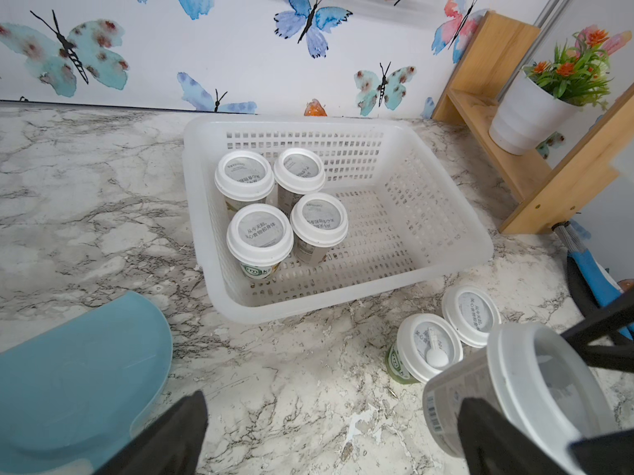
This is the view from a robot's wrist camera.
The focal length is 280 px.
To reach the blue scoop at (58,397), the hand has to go left.
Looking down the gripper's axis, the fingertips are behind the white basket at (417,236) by 0.34 m.
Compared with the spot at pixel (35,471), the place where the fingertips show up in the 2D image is higher.
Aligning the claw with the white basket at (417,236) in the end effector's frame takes 0.14 m right and 0.09 m down.
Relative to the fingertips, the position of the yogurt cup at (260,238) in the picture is higher.
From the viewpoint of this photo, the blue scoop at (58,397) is 0.25 m away.
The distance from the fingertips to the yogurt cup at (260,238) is 0.22 m.
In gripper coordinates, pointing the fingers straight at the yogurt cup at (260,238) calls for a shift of 0.08 m left and 0.03 m down.
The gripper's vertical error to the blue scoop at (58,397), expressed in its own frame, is 0.13 m down.
